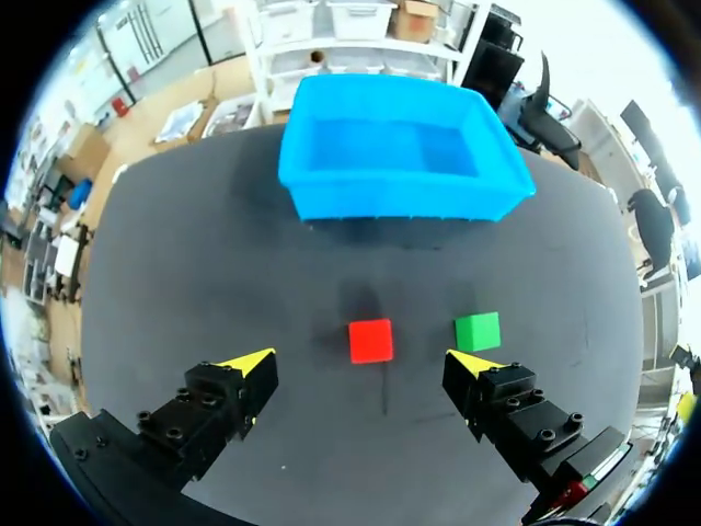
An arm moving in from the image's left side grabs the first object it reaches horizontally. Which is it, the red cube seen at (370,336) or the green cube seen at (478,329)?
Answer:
The red cube.
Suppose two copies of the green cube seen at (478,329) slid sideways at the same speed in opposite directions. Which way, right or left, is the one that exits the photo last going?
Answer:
Left.
